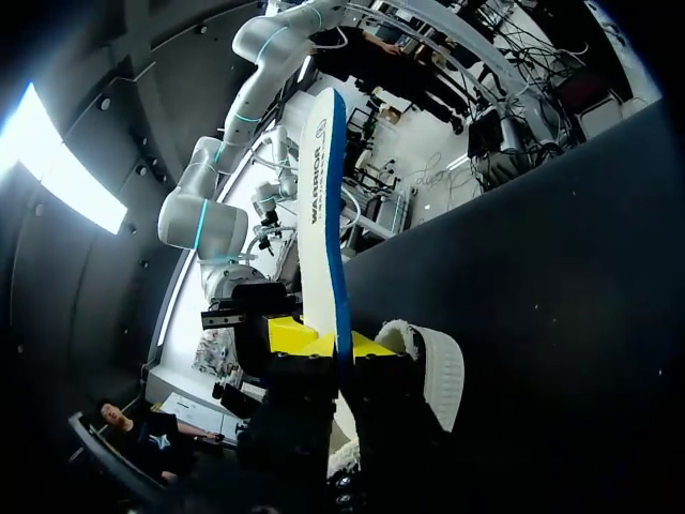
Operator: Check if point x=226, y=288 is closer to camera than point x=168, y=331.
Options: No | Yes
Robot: Yes
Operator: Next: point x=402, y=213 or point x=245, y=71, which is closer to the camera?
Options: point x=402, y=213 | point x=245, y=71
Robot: point x=402, y=213
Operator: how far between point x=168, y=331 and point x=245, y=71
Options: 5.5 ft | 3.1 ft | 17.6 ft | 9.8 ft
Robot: 17.6 ft
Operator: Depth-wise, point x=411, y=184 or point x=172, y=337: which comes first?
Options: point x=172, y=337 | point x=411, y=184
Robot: point x=411, y=184
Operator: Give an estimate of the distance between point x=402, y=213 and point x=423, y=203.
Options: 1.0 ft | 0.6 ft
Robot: 0.6 ft
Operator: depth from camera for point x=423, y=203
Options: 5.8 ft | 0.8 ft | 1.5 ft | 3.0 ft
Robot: 5.8 ft
